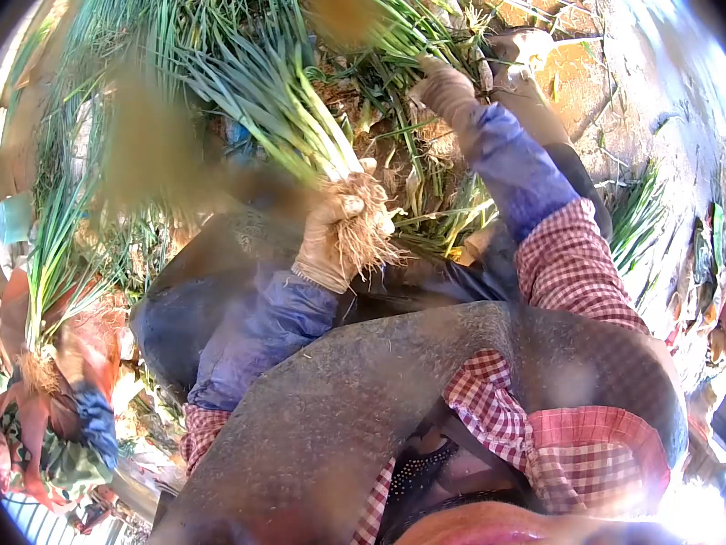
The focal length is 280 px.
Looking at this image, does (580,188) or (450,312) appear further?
(580,188)

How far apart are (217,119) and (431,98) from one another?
0.490m

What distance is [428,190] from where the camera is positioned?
24.18 inches

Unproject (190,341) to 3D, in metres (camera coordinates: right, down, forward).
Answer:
(-0.218, 0.087, 0.298)

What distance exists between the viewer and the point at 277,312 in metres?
0.287

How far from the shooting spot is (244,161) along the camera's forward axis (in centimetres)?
57.0

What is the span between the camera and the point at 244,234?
2.093 ft

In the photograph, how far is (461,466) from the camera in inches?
5.57

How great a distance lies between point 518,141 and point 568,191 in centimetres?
9.3

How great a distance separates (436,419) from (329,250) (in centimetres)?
20.1

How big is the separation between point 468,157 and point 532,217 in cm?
12.1

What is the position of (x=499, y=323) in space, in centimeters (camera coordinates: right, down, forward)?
(9.8, 3.6, 18.1)

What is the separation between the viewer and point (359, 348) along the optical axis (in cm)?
23.5

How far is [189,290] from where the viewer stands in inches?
12.72

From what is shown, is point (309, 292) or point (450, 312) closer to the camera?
point (450, 312)

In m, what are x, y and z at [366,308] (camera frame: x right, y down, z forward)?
(0.006, 0.052, 0.400)

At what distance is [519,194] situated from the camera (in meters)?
0.293

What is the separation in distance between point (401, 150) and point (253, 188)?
0.353 m

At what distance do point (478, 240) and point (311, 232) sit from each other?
307 mm

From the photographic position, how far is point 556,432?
0.104 metres
